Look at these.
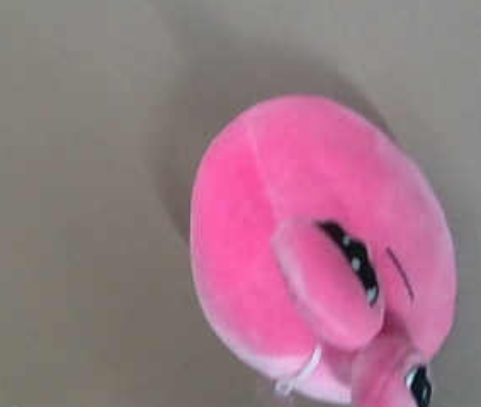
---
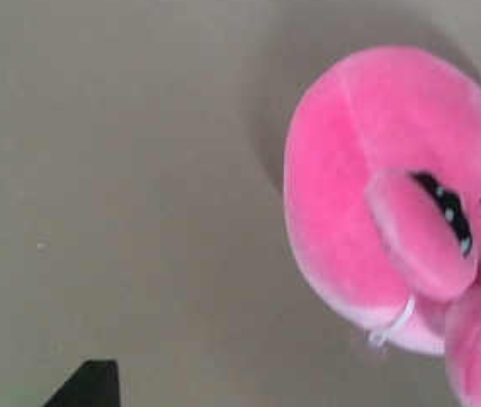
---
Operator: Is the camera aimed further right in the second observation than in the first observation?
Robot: no
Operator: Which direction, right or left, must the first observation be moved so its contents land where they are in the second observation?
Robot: right
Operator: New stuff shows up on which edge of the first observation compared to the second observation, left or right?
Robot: right
